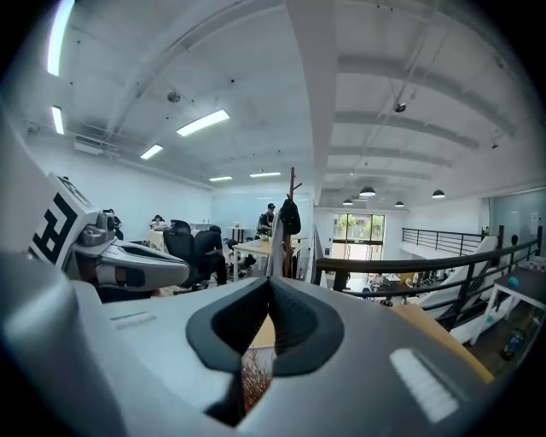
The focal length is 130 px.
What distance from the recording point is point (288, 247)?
1.04m

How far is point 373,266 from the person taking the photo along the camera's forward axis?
2.167ft

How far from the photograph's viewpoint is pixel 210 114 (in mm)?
1534

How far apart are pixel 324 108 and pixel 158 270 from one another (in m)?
1.25

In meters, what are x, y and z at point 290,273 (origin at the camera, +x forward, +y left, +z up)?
(1.052, -0.154, -0.510)

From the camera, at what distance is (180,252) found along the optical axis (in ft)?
4.18

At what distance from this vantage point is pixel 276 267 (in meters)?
1.02

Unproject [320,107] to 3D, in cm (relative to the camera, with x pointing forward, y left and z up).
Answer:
(80.5, -37.2, 83.1)

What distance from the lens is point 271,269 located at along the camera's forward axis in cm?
102.4

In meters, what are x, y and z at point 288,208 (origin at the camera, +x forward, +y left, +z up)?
(0.954, -0.120, 0.043)

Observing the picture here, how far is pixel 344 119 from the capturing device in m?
2.30

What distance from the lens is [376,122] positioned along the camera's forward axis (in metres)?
2.07

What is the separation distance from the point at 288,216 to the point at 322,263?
1.323 ft

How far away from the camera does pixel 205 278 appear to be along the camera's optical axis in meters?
1.43
